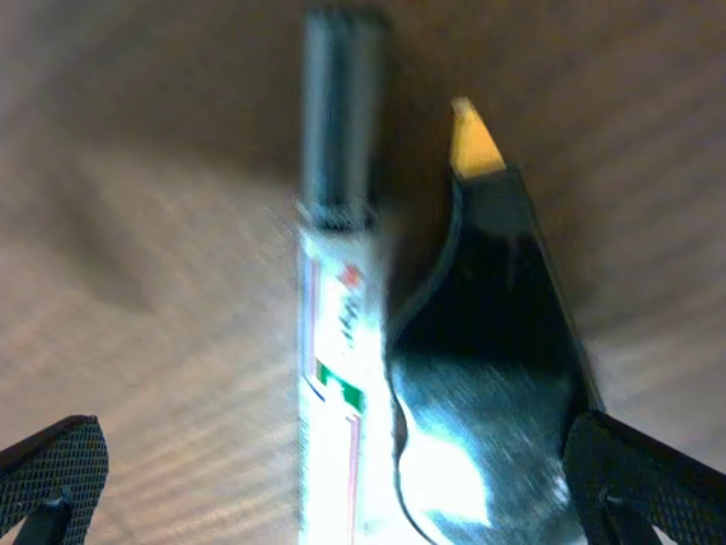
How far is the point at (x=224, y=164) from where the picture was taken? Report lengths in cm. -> 10.2 cm.
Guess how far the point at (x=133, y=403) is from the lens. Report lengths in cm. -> 12.6 cm.
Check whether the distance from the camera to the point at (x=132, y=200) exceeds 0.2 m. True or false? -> False.
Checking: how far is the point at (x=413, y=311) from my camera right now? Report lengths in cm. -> 10.3 cm.
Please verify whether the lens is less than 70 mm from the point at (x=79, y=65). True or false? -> False.
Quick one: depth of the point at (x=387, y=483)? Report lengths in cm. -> 12.8 cm.
